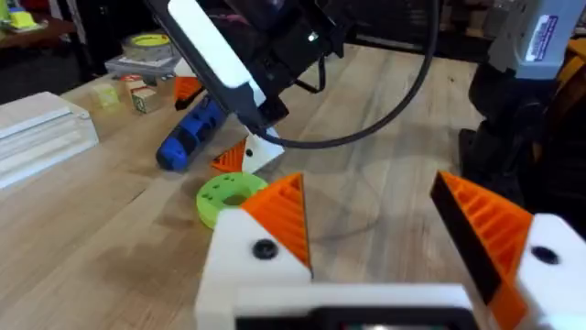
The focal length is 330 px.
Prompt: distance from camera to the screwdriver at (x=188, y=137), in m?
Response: 0.457 m

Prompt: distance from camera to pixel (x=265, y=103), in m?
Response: 0.395 m

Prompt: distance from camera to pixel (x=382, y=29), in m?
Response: 1.743 m

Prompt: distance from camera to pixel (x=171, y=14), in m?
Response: 0.252 m

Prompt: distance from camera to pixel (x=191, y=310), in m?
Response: 0.296 m

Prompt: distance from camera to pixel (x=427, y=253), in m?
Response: 0.358 m

